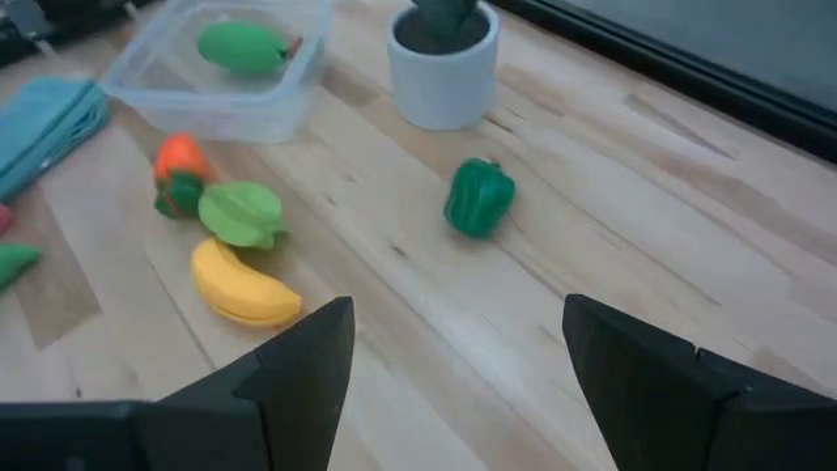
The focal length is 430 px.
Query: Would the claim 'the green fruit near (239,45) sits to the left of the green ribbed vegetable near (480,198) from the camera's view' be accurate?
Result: yes
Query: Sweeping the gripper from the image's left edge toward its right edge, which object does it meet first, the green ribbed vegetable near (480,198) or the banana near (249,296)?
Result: the banana
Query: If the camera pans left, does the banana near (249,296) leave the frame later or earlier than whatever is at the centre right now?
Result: later
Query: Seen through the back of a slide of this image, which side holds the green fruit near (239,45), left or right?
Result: right
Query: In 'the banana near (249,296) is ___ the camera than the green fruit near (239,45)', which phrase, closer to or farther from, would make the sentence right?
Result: closer to
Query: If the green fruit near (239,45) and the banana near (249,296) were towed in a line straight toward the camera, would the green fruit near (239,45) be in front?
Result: no
